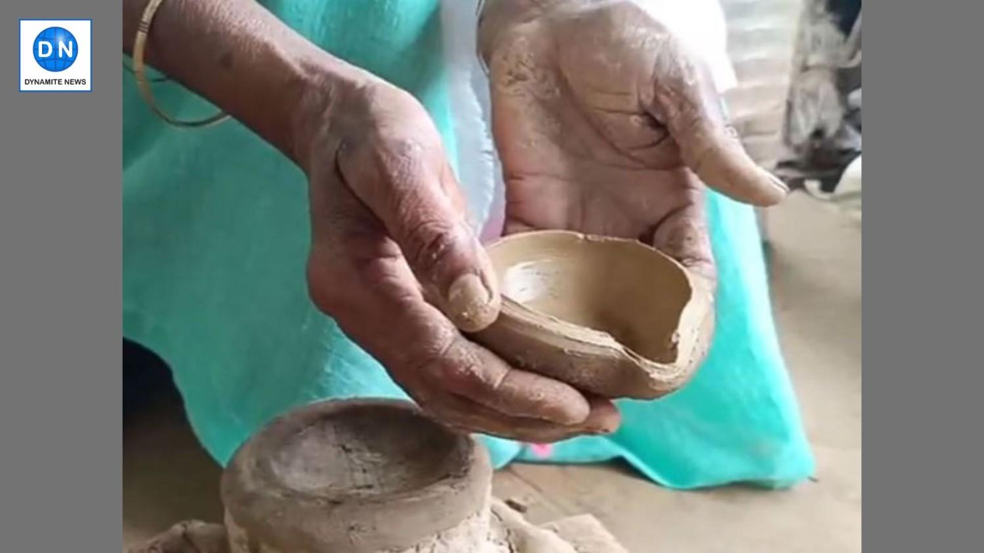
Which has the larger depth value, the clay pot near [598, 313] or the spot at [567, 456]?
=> Of the clay pot near [598, 313] and the spot at [567, 456], the more distant from the viewpoint is the spot at [567, 456].
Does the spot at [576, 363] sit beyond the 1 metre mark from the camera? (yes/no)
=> no
